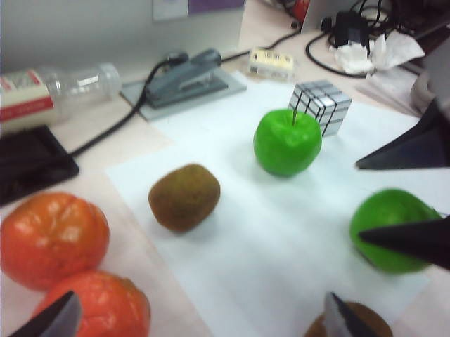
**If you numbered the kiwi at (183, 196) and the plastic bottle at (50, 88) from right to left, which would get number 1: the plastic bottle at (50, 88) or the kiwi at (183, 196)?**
the kiwi

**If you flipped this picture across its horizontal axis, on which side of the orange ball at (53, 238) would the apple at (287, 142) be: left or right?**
right

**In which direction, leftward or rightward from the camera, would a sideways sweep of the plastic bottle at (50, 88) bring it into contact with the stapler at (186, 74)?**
rightward

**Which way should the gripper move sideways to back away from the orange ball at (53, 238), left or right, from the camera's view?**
right

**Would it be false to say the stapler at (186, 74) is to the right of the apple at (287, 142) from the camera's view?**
yes

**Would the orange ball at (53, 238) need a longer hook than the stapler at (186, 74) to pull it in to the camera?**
no

